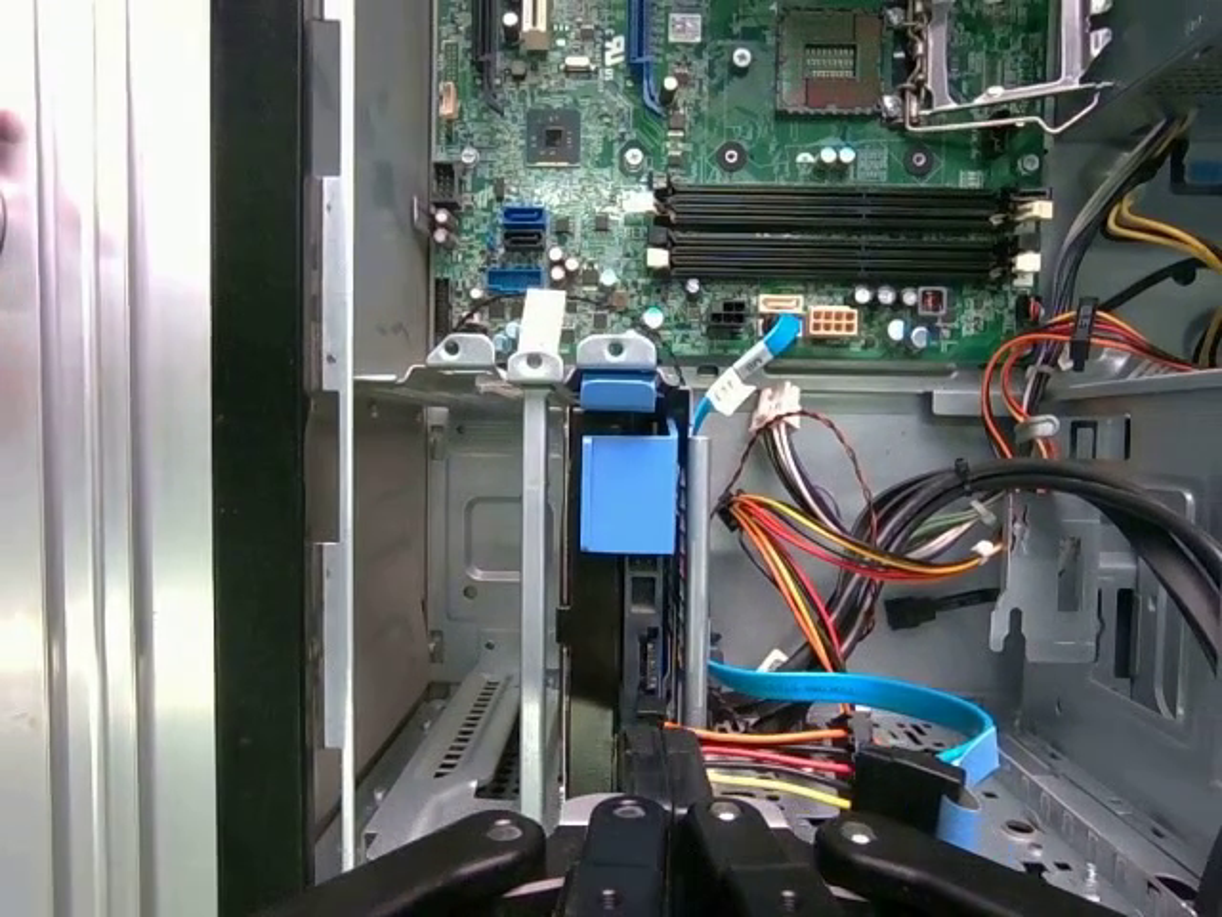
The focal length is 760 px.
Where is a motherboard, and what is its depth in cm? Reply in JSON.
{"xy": [701, 167], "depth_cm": 30.7}
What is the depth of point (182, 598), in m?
0.336
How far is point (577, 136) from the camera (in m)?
0.307
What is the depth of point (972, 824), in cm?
11.5
